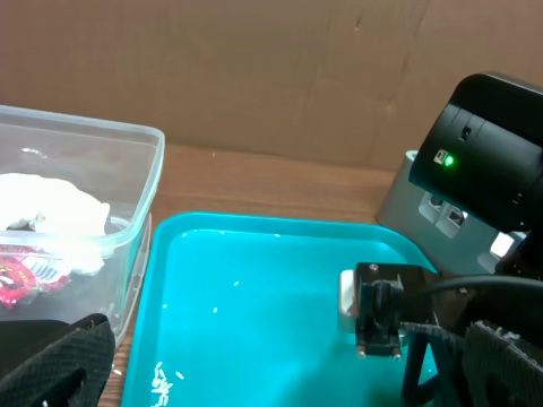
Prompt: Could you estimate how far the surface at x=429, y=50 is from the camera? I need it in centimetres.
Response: ~57.2 cm

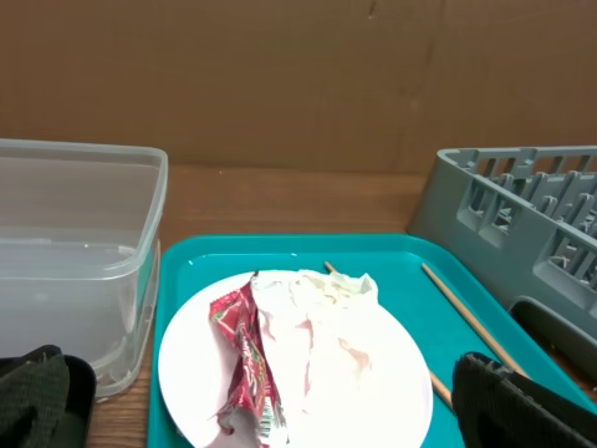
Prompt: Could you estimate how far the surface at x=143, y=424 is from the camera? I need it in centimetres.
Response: ~24.2 cm

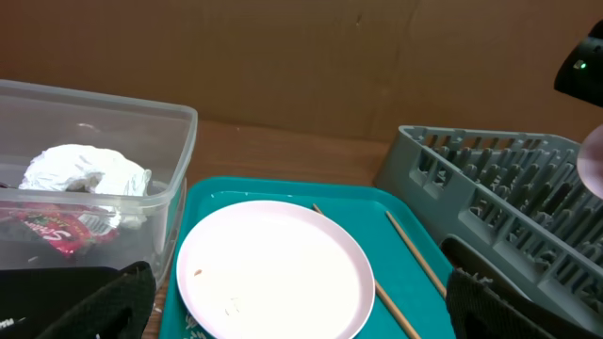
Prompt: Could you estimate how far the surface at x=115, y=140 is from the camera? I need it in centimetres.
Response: ~35.6 cm

